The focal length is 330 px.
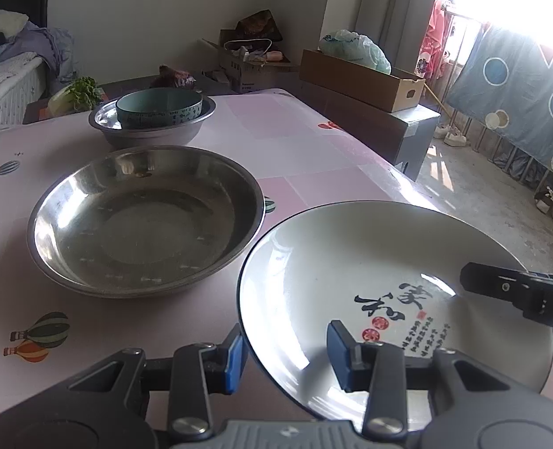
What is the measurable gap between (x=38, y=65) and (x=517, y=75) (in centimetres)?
274.8

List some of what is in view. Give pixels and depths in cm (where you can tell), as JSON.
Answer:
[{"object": "large steel basin", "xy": [144, 225], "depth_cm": 27.5}, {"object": "white plate", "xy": [374, 269], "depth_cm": 20.7}, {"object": "pink tablecloth", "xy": [285, 150], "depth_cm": 43.3}, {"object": "smaller steel basin", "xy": [152, 134], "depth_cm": 35.0}, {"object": "teal bowl", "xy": [159, 108]}]

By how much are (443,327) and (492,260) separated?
0.060 meters

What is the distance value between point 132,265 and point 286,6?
1842 mm

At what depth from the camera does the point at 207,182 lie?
0.310m

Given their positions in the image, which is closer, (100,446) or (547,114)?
(100,446)

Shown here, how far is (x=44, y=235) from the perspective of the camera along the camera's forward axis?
214 mm

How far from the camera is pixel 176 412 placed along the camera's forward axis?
6.2cm

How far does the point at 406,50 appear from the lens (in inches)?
52.13

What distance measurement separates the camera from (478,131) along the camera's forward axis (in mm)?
2075

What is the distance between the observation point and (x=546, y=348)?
0.394 feet

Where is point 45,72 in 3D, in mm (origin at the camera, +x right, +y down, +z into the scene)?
(-1144, -783, 1216)

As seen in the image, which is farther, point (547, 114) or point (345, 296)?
point (547, 114)

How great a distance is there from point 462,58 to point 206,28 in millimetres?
1855

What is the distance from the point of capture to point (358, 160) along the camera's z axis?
433 mm

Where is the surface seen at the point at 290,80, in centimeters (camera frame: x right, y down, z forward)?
(4.8, -55.1, 117.6)

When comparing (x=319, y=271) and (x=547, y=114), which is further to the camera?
(x=547, y=114)

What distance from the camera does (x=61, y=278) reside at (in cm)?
17.6
